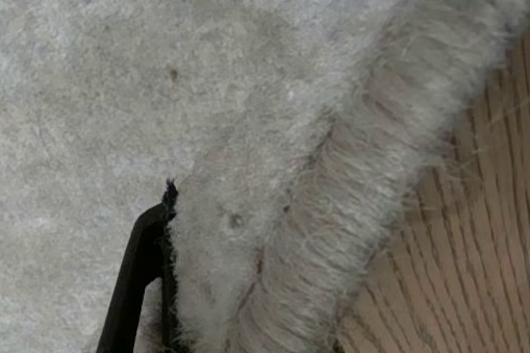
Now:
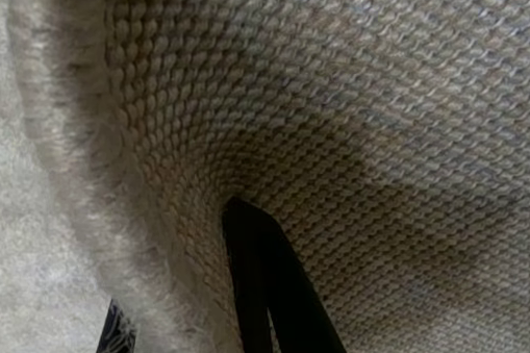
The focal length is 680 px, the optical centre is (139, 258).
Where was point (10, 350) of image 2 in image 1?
out of view
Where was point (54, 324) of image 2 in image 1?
out of view
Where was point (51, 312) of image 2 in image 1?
out of view
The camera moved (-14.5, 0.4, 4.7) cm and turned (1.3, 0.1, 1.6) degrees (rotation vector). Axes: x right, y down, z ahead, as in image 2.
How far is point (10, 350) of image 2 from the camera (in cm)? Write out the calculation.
Same point in image 1: out of view, so can't triangulate
Estimated depth ~ 44.9 cm
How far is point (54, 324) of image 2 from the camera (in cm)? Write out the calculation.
Same point in image 1: out of view, so can't triangulate
Estimated depth ~ 41.1 cm
